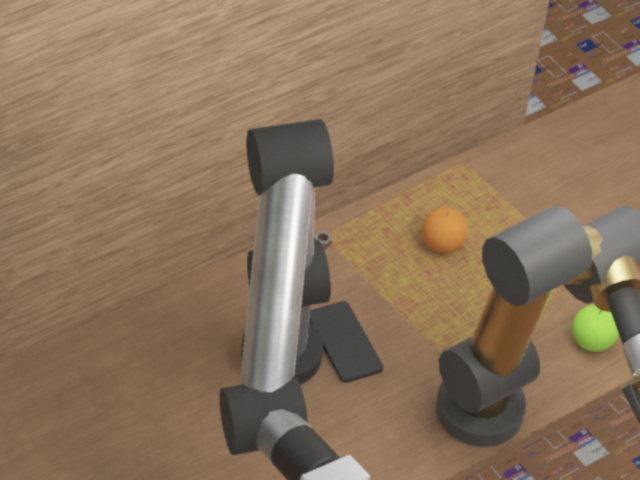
Say the depth of the phone @ column 345, row 342. In centimetres, please.
=> Around 307 centimetres.
What's the distance to the spot at column 517, row 310 from the camera position (centimetres)?
=> Around 273 centimetres.
If you stretched a string from the spot at column 302, row 331 straight to the phone @ column 345, row 342, how long would it be (centimetres)?
=> Around 12 centimetres.
Roughly how much farther back than the spot at column 497, row 433 is the spot at column 491, row 112 (centimetres)?
=> Around 91 centimetres.
The spot at column 591, row 388 — depth (centimetres)?
=> Around 305 centimetres.
From this vantage point, how far off is the spot at column 329, row 354 (centimetres)?
=> Around 305 centimetres.
If I'm looking through this camera, how far away is the spot at column 142, row 68 (centimetres)?
=> Around 317 centimetres.
Checking: how far is the spot at column 302, row 331 from my camera right now (centimetres)?
=> Around 297 centimetres.
